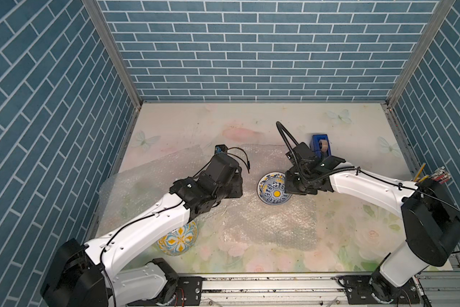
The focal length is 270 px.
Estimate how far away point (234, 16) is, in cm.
95.4
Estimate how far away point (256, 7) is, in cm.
92.6
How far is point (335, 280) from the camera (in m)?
0.787
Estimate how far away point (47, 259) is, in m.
0.725
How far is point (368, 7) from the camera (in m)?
0.928
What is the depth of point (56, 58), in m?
0.756
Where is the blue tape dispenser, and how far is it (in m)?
(316, 138), 1.025 m
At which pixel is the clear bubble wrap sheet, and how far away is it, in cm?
(139, 178), 98.1 cm
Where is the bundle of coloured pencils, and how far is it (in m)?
(418, 178), 0.854 m
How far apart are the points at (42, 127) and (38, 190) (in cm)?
16.4
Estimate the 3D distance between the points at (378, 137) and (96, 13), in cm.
116.8
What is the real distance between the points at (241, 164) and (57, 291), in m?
0.398
